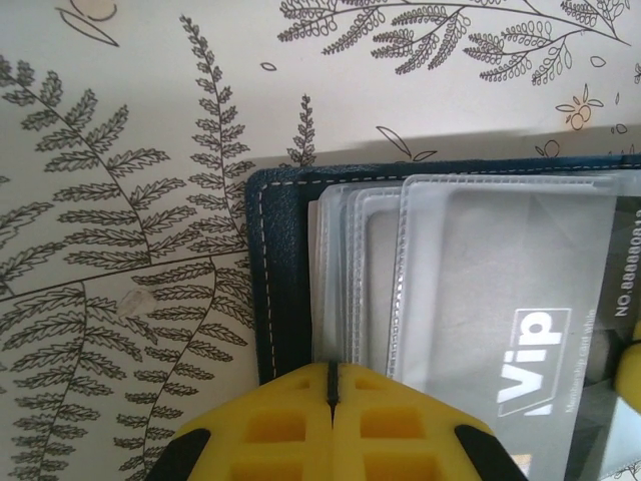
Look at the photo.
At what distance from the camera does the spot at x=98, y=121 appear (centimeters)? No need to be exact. 7
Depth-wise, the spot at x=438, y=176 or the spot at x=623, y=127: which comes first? spot at x=438, y=176
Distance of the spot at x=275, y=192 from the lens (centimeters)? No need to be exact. 9
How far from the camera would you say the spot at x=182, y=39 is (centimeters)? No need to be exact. 8
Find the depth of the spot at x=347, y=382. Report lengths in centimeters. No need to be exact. 8
